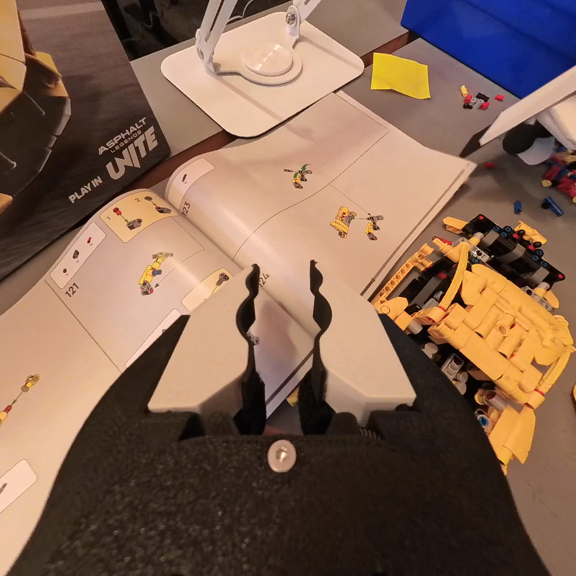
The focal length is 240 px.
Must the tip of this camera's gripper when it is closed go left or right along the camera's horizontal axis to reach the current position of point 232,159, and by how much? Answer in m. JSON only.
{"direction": "left", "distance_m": 0.052}

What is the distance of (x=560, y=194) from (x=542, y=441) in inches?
10.50

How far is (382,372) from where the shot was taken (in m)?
0.07

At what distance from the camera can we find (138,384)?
0.07m

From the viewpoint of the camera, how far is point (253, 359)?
2.98 inches

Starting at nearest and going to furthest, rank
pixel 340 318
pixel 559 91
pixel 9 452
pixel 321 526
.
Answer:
1. pixel 321 526
2. pixel 340 318
3. pixel 9 452
4. pixel 559 91

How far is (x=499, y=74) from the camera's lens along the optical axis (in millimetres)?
328

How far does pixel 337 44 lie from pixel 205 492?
48.0 cm

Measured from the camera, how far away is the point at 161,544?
0.128ft

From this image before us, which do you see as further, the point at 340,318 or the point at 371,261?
the point at 371,261

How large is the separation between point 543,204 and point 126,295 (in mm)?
413

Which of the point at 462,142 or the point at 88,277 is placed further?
the point at 462,142

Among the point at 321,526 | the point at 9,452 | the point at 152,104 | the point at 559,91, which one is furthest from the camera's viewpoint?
the point at 152,104

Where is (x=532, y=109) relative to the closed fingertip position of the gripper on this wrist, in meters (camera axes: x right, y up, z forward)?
(0.193, 0.127, 0.039)

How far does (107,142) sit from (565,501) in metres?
0.43

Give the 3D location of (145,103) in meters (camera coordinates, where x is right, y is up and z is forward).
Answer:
(-0.118, 0.153, 0.200)

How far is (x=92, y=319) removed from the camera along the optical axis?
17.5 cm

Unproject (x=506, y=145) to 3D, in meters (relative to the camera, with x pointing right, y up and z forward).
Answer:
(0.223, 0.145, 0.246)

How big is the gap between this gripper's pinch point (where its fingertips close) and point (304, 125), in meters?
0.21

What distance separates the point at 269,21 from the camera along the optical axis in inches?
13.32

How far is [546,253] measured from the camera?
0.24 m

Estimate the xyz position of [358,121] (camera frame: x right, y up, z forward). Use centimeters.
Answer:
(8.5, 19.9, 28.8)

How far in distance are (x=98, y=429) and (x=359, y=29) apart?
0.53 meters

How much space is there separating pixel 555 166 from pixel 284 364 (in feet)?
1.27

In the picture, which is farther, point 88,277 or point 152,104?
point 152,104

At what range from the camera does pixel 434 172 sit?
27.0 cm

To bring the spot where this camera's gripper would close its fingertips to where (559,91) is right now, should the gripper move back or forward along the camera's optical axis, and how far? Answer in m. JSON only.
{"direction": "forward", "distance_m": 0.030}
